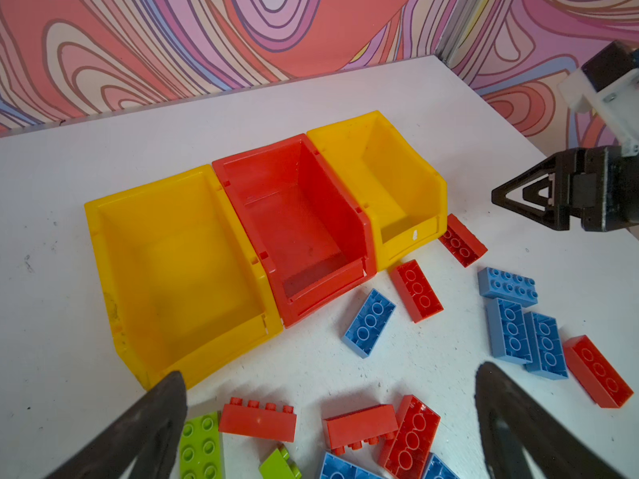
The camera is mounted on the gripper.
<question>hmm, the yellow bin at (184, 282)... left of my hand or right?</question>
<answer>For the yellow bin at (184, 282), it's left.</answer>
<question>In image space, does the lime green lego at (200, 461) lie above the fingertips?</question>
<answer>No.</answer>
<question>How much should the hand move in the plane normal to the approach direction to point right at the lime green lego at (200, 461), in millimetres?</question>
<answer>Go 95 millimetres to the left and 169 millimetres down.</answer>
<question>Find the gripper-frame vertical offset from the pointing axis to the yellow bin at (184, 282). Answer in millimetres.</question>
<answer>For the arm to point straight at the yellow bin at (184, 282), its up/down shift in the tool frame is 94 millimetres down.</answer>
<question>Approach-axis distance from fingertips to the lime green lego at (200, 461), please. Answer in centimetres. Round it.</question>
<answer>Around 6 centimetres forward.</answer>
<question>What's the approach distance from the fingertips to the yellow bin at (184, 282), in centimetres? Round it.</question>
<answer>About 19 centimetres.</answer>
